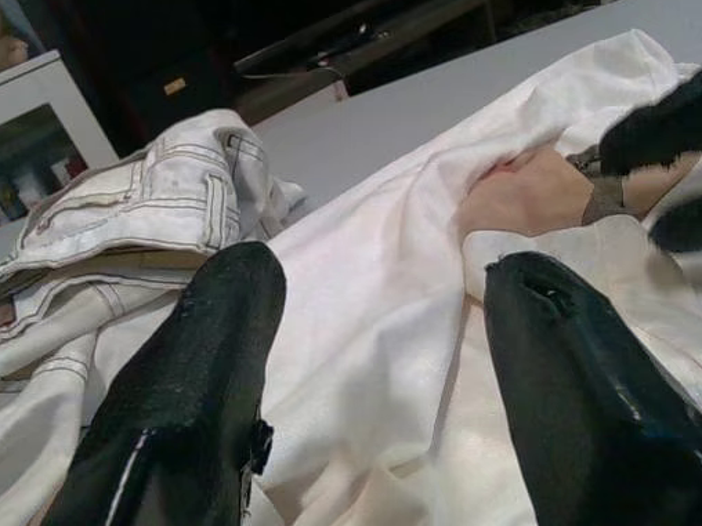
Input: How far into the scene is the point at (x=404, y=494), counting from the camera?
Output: About 17.7 cm.
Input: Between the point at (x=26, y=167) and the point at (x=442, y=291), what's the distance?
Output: Roughly 122.5 cm in a straight line.
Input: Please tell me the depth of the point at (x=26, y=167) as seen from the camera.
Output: 117.1 cm.
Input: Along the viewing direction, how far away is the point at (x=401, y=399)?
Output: The camera is 18.9 cm from the point at (x=401, y=399).
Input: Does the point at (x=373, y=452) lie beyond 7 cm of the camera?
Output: yes
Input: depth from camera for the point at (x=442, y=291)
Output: Somewhere near 22.1 cm.
